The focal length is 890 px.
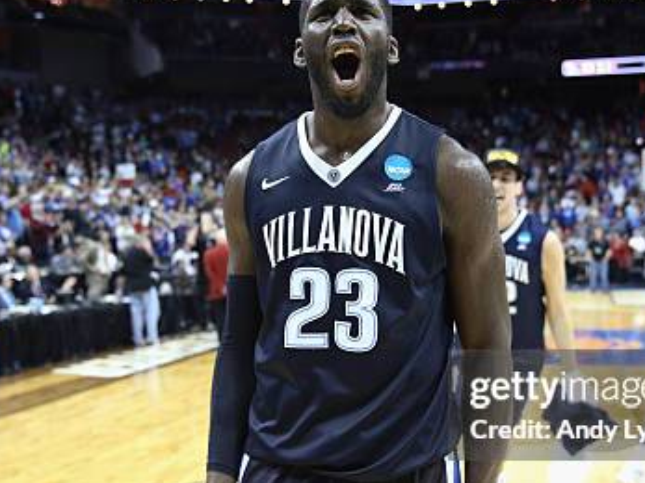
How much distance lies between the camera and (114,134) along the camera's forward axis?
82.2ft

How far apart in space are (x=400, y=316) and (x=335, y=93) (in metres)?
0.46

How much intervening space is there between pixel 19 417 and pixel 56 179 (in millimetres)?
12408

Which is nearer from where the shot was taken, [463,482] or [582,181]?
[463,482]

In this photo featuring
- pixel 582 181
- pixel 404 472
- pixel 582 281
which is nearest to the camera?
pixel 404 472

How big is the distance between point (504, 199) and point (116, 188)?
16.8 m

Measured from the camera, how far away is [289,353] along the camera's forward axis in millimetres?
1746

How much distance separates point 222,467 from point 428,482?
0.44 meters

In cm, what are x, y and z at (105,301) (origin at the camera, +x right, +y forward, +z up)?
(-294, 1203, -82)

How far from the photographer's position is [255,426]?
1811 mm

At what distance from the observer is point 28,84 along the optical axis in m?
25.4

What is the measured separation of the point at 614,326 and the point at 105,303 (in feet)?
24.4

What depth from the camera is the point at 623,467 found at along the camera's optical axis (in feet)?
18.9

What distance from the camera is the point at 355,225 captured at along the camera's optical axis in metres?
1.73

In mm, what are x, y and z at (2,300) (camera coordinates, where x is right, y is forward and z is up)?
(-3840, 10725, -708)

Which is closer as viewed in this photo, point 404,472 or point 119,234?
point 404,472

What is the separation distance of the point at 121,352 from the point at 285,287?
419 inches

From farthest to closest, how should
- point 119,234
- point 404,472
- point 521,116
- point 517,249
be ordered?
point 521,116 → point 119,234 → point 517,249 → point 404,472

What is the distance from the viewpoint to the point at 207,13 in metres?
29.5

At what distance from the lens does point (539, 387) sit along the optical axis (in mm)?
4534

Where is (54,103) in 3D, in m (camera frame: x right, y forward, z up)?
(-7.27, 24.46, 3.75)

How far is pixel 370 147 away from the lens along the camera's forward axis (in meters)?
1.80

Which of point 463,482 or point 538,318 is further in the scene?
point 538,318
